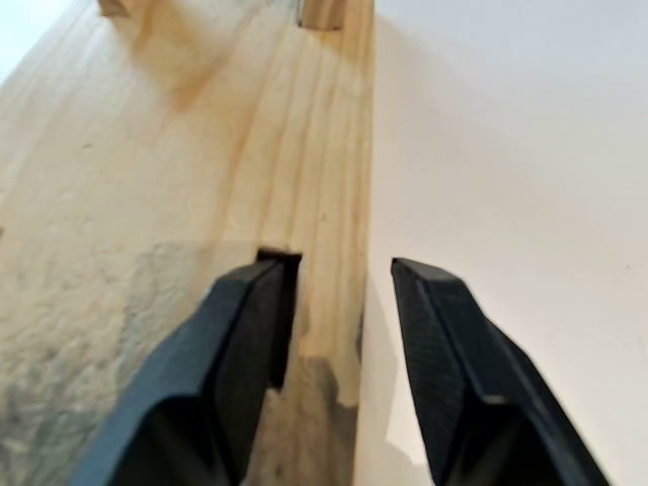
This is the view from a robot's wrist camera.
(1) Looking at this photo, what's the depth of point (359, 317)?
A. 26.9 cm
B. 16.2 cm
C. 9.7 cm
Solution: C
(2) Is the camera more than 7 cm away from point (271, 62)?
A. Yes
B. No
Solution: A
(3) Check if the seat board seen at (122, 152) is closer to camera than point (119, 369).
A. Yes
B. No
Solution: B
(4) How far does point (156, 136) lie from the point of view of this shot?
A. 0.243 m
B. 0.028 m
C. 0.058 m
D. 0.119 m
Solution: D
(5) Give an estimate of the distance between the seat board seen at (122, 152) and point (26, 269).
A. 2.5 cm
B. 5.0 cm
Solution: B
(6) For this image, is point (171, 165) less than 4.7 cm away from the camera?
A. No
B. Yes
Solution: A
